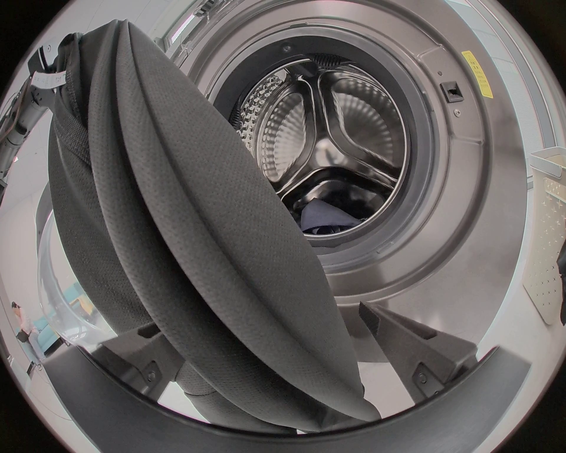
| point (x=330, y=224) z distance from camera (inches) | 11.2 |
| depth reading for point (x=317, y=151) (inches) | 15.6 |
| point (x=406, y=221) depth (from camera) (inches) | 5.3 |
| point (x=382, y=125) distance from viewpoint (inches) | 12.2 |
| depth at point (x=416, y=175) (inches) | 4.5 |
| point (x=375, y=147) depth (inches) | 13.4 |
